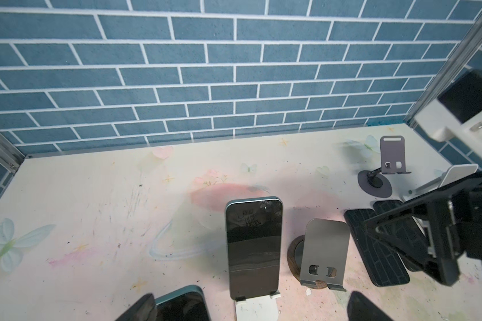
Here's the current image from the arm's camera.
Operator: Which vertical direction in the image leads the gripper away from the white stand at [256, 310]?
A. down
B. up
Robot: B.
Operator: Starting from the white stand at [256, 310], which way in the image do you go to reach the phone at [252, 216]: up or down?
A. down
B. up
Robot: B.
